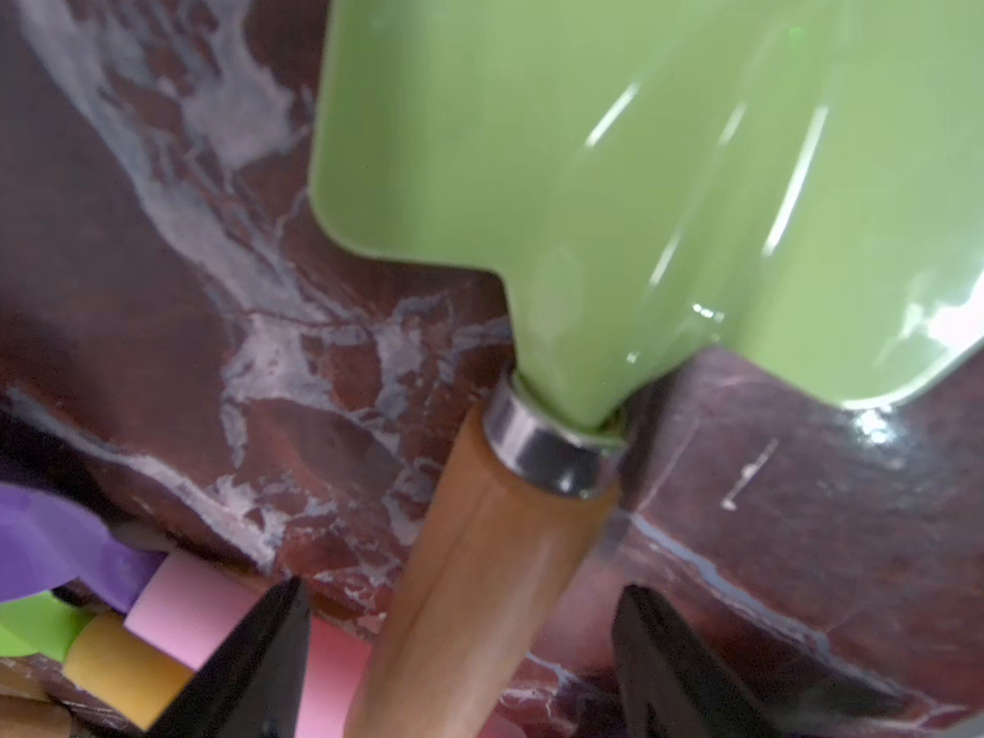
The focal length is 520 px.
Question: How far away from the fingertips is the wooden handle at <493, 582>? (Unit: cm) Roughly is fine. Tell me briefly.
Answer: Approximately 3 cm.

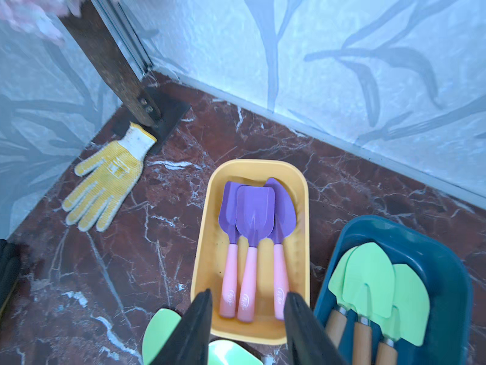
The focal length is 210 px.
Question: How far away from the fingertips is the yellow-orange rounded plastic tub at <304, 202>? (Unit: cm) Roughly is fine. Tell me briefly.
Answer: Approximately 24 cm.

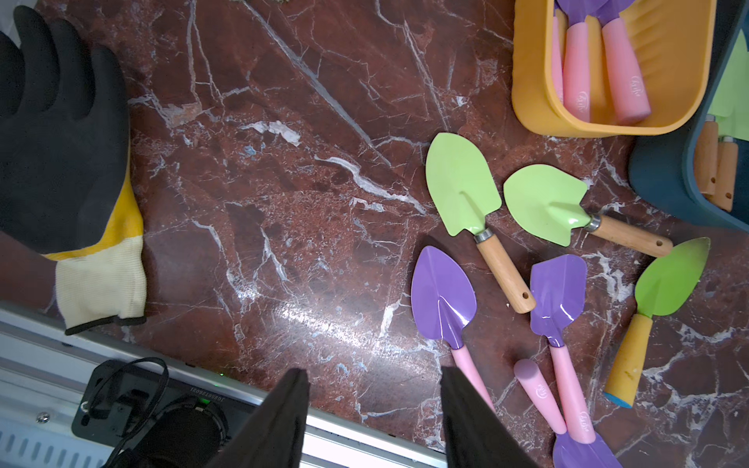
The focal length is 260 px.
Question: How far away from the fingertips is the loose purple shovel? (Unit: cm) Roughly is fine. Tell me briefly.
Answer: Approximately 20 cm.

